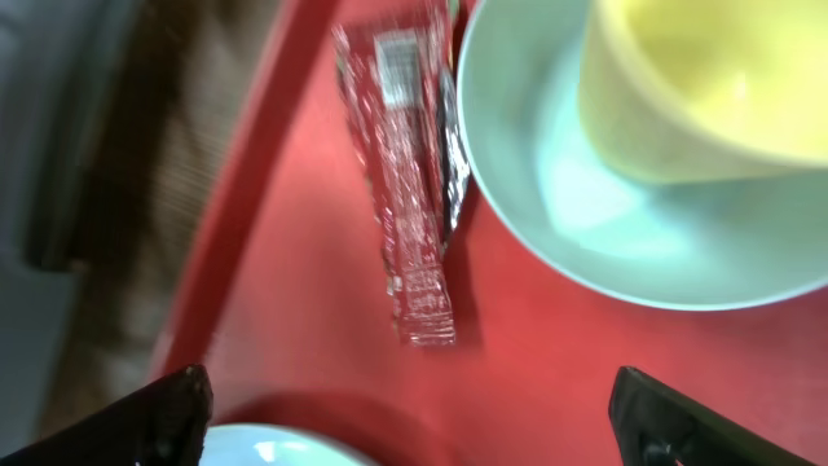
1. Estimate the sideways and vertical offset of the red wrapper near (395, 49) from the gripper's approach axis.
0.7 centimetres left; 6.8 centimetres up.
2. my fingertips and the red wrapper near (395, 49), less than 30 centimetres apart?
Yes.
